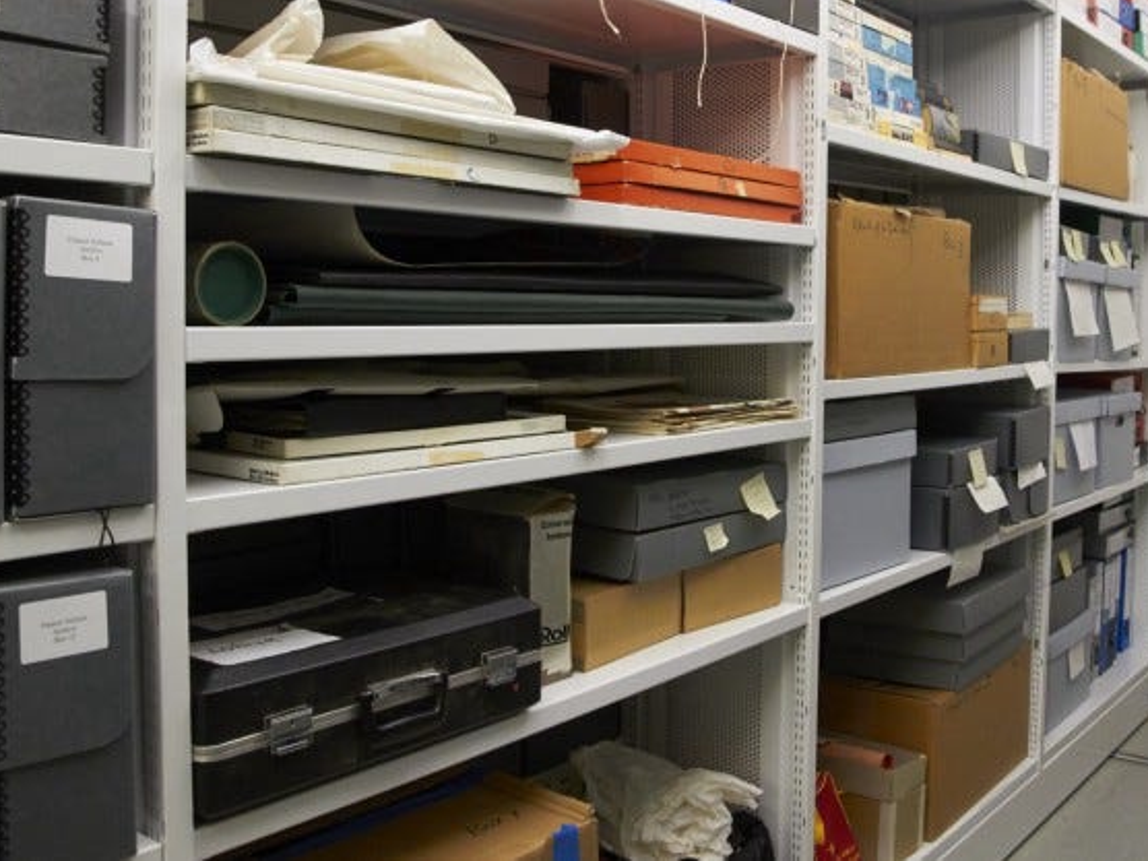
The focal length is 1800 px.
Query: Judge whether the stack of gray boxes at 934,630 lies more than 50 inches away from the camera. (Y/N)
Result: Y
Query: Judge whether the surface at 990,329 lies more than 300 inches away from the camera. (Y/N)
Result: N
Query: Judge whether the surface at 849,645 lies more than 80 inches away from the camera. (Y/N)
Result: Y
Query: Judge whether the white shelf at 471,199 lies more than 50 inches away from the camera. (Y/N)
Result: Y
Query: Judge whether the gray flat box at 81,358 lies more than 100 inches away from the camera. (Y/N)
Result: N
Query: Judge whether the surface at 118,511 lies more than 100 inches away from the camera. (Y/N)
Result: N
